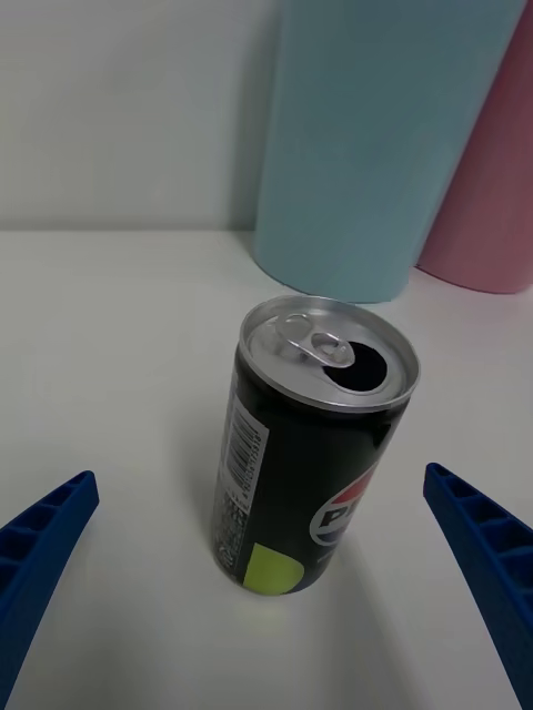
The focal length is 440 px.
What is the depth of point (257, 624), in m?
0.158
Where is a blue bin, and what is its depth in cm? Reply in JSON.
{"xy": [376, 134], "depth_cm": 28.7}
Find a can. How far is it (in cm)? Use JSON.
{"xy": [318, 445], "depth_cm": 11.5}
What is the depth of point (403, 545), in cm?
19.3
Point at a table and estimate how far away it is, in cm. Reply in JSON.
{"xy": [99, 333], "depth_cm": 28.5}
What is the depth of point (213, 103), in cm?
37.3
